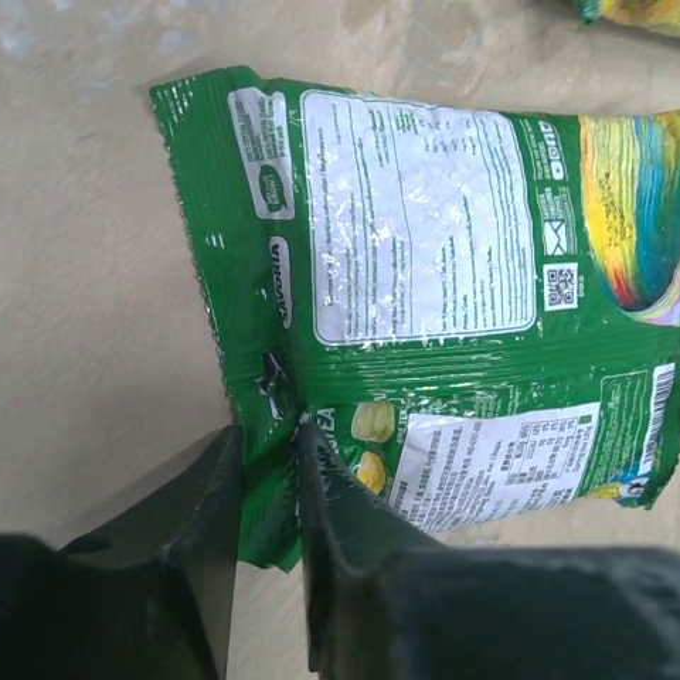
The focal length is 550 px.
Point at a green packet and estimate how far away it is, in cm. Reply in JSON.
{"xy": [462, 286], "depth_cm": 12.9}
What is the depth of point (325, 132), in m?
0.120
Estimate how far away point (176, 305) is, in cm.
13.9
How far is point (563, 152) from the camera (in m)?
0.138
